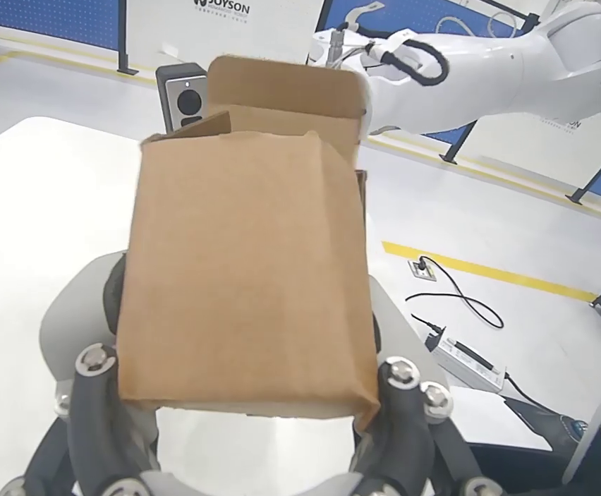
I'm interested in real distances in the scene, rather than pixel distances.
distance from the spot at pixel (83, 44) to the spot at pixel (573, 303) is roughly 147.8 in
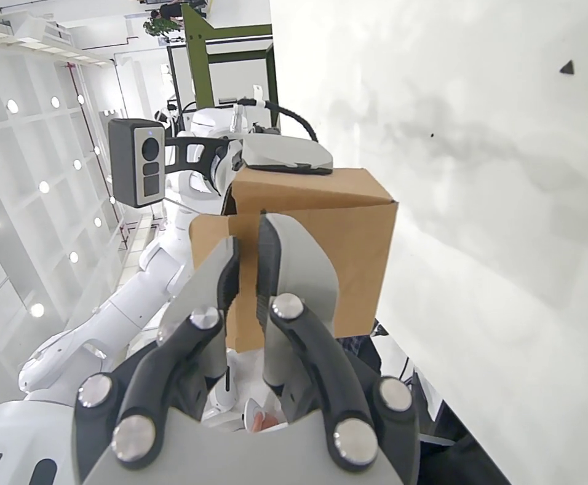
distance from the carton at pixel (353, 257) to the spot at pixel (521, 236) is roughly 5.4 in
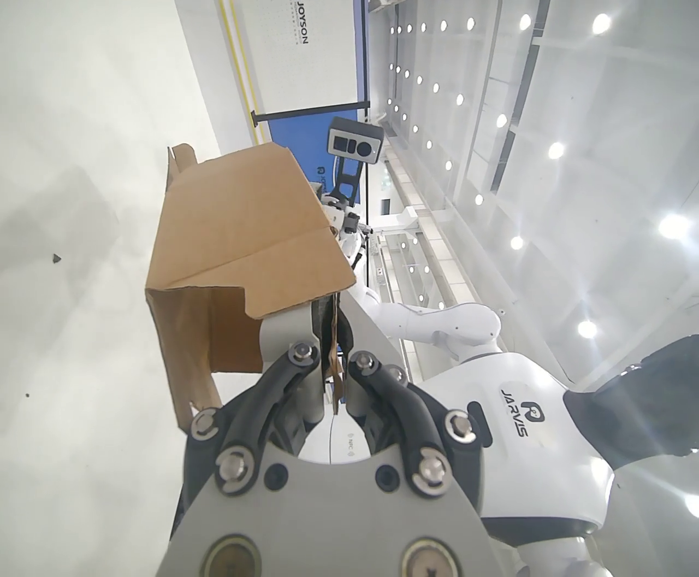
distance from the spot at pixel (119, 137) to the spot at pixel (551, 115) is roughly 211.1 in
